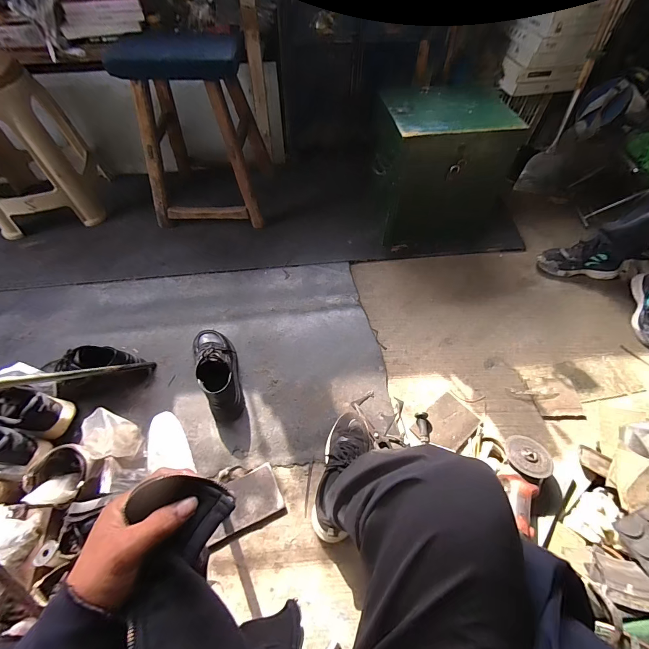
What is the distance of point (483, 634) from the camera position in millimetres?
281

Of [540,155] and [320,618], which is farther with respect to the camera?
[540,155]

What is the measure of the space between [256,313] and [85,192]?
0.675 metres

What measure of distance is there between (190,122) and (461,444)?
1.235m

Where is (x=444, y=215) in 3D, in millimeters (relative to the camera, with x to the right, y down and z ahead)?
(370, -334, 1022)

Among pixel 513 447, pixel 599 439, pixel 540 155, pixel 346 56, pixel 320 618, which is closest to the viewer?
pixel 320 618

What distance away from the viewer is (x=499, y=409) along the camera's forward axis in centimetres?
81.9

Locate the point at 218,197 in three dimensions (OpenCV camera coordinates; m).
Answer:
(-0.408, -0.489, 1.285)

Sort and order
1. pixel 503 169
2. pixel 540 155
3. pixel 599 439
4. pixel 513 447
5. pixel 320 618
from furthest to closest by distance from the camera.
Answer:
pixel 540 155
pixel 503 169
pixel 599 439
pixel 513 447
pixel 320 618

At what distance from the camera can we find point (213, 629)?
0.856 feet

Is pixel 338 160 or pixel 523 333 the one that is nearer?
pixel 523 333

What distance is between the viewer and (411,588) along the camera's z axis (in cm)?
30.2

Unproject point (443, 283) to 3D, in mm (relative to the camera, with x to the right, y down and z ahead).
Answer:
(367, -125, 1022)

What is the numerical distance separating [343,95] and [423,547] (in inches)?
49.09

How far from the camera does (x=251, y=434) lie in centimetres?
74.9

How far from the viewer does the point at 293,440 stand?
751mm

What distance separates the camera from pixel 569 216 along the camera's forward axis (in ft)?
3.655

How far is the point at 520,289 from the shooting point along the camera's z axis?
1.003m

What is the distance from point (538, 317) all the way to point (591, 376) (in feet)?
0.636

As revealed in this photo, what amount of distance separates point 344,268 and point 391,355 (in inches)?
12.34

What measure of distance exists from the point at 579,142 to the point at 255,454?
4.617 feet

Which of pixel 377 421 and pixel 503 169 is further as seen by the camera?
pixel 503 169

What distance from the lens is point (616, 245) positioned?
3.065ft
